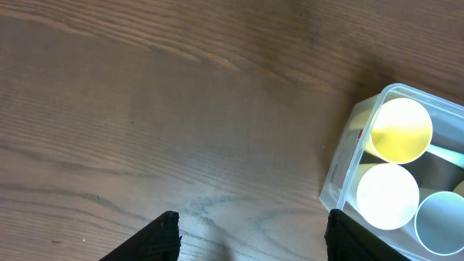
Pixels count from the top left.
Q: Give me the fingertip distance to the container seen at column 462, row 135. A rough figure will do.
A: The gap is 41 cm.
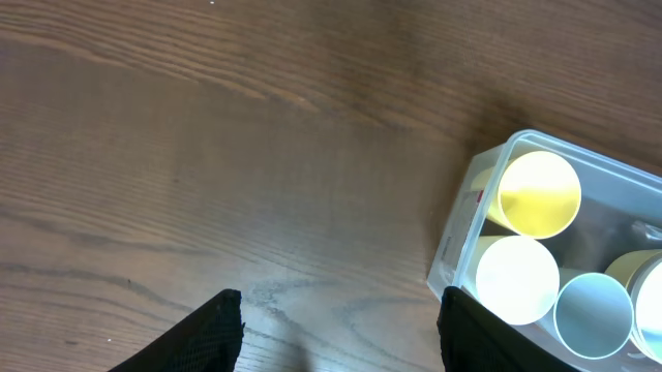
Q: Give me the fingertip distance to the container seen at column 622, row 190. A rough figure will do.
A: The gap is 38 cm.
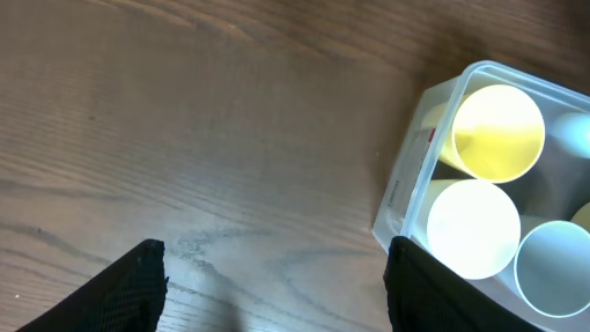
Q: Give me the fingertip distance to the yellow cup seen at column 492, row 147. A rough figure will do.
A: The gap is 30 cm.
